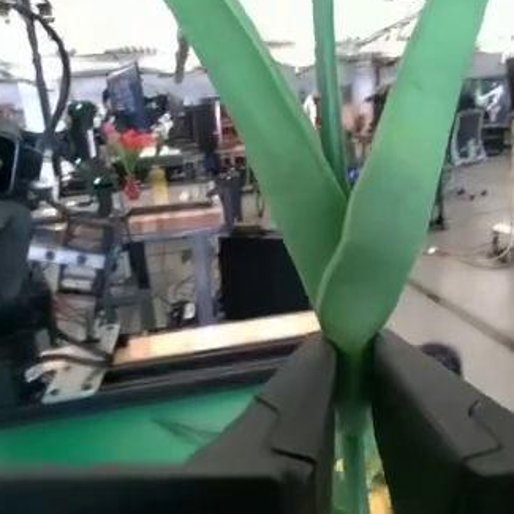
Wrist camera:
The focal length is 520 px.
[request] Relative to the gripper, where exactly is the green stem at pixel (332,130): left/right, above/below, ahead/behind in inches? Number only. Use signs: + is left and up and forward.
[reply] [0.1, 1.8, 0.3]
